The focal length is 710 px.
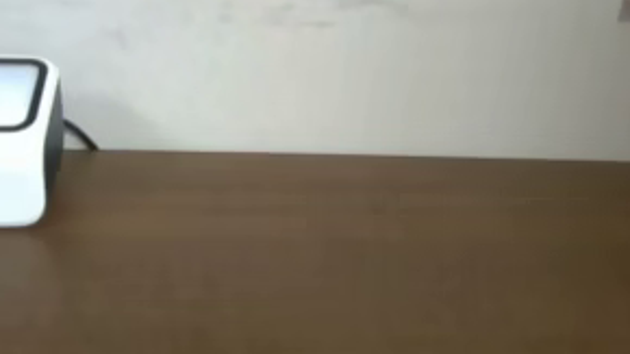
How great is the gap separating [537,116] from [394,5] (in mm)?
166

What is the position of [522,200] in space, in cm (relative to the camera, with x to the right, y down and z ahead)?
(16.5, 2.0, 57.6)

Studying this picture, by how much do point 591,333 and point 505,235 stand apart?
0.116m

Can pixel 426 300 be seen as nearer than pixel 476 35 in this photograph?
Yes

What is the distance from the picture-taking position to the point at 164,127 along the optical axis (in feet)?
2.019

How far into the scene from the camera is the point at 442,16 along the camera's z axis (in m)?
0.595

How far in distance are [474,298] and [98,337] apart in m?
0.228

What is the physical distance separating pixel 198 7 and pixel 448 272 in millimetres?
289

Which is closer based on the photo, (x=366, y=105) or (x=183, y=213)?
(x=183, y=213)

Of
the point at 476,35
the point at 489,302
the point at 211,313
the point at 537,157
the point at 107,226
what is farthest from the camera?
the point at 537,157

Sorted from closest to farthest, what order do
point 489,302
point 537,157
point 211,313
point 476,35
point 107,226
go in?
point 211,313 → point 489,302 → point 107,226 → point 476,35 → point 537,157

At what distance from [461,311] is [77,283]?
23.6 cm

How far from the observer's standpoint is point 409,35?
0.600 m

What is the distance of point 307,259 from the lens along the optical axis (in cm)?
47.0

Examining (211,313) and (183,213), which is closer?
(211,313)

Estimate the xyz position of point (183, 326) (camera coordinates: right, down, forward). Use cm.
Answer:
(-7.5, 8.5, 39.3)

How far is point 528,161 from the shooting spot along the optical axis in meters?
0.650

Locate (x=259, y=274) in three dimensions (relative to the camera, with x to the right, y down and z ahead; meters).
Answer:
(-0.036, 0.063, 0.449)

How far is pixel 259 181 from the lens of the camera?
577 millimetres

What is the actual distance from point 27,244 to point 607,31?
19.26 inches

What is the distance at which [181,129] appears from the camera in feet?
2.027

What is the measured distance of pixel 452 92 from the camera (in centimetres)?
62.5

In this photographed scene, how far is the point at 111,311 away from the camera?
400mm
